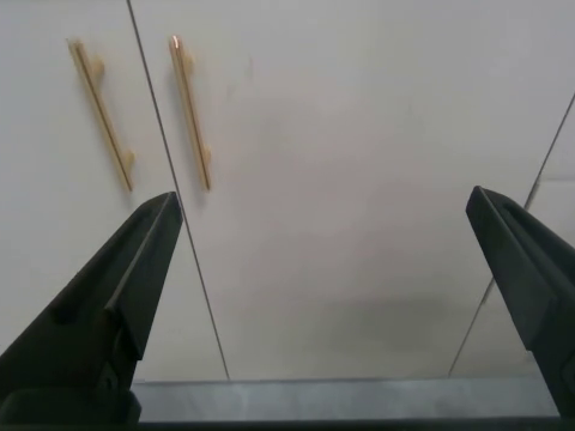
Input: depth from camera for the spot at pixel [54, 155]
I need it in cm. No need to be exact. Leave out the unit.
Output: 38
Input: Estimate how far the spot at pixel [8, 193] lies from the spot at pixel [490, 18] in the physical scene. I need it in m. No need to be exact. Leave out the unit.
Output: 0.48
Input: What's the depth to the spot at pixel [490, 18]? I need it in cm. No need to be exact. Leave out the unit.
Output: 30
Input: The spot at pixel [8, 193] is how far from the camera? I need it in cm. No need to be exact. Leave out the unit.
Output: 41
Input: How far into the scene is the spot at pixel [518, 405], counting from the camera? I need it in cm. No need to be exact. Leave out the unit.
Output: 73
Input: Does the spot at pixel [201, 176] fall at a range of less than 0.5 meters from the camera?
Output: yes
